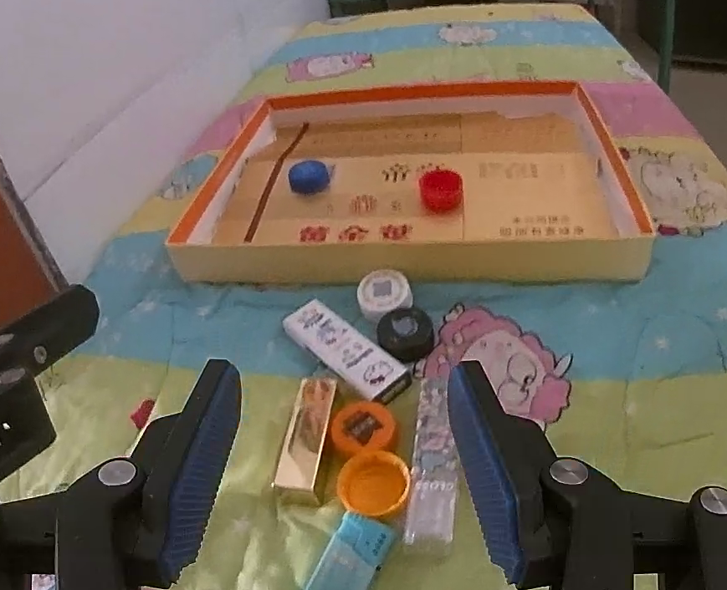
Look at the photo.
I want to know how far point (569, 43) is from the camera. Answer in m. approx. 0.587 metres
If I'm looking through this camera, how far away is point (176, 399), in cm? approx. 26.6 centimetres
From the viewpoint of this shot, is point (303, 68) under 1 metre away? yes
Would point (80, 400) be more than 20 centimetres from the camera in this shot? yes
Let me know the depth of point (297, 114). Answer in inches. approx. 18.7 inches
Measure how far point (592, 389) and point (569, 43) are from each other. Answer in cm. approx. 54.1 centimetres
